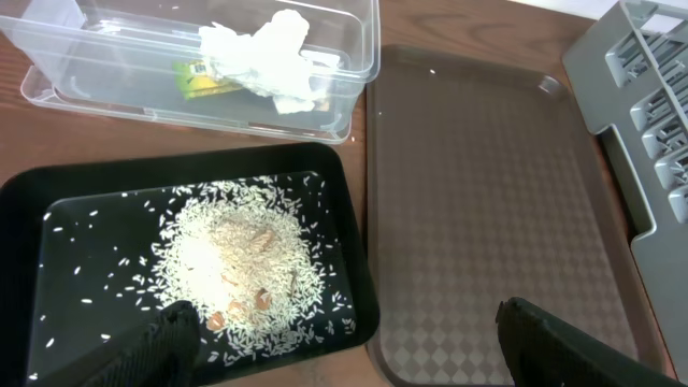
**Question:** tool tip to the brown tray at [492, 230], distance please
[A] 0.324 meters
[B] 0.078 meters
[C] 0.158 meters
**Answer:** A

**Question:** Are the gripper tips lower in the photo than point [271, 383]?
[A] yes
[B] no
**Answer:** B

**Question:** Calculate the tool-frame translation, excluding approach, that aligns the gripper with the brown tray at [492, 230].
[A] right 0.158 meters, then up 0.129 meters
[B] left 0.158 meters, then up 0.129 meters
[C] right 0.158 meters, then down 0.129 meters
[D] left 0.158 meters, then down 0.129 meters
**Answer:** C

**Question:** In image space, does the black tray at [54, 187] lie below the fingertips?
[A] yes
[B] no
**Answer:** B

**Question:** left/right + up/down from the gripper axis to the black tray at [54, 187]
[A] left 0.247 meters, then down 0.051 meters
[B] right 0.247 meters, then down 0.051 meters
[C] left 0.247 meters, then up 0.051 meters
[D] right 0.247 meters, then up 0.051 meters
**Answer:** A

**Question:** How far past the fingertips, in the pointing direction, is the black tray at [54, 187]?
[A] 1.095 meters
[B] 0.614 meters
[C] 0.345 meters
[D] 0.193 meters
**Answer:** D

